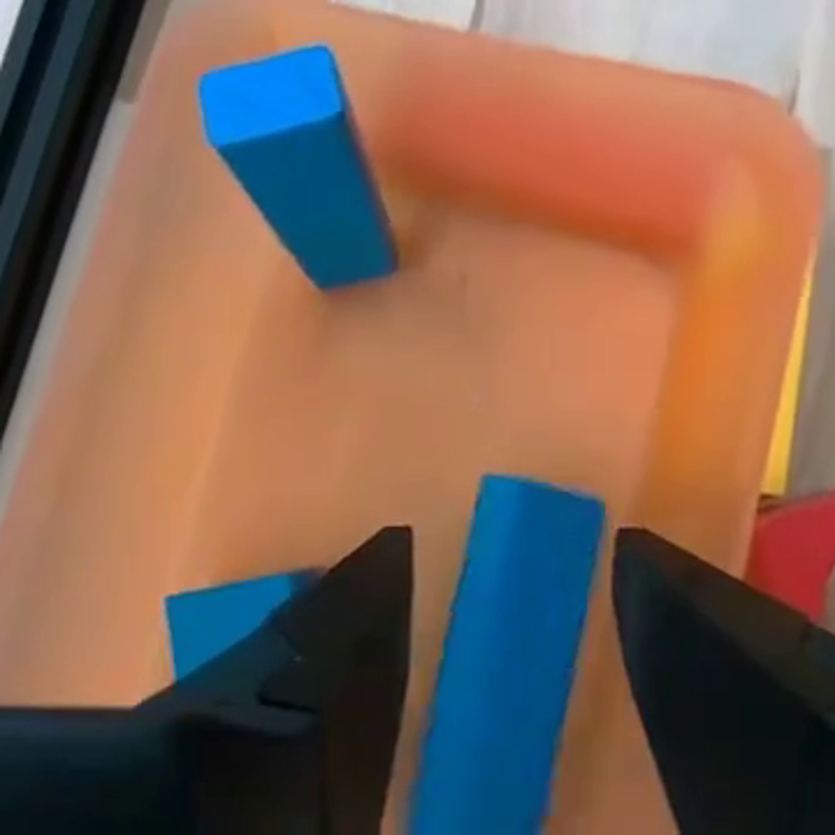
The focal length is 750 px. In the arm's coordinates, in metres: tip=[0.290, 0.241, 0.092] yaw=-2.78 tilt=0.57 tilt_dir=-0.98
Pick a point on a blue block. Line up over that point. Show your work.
Blue block: at (506, 627)
Going straight down, the gripper lands at: (517, 557)
Offset right in the image ≈ -0.003 m
Offset up in the image ≈ -0.011 m
Image right, in the arm's axes = (cos(yaw), sin(yaw)) = (cos(-2.78), sin(-2.78)) = (-0.935, -0.354)
Image up, in the arm's axes = (-sin(yaw), cos(yaw)) = (0.354, -0.935)
Move = offset right × image right + offset up × image up = -0.003 × (-0.935, -0.354) + (-0.011) × (0.354, -0.935) = (-0.001, 0.011) m
Goal = tip + move = (0.290, 0.241) + (-0.001, 0.011) = (0.289, 0.252) m
Length of the move = √((-0.001)² + 0.011²) = 0.011 m
Lined up before moving (within 0.02 m)? 0.011 < 0.02, so yes
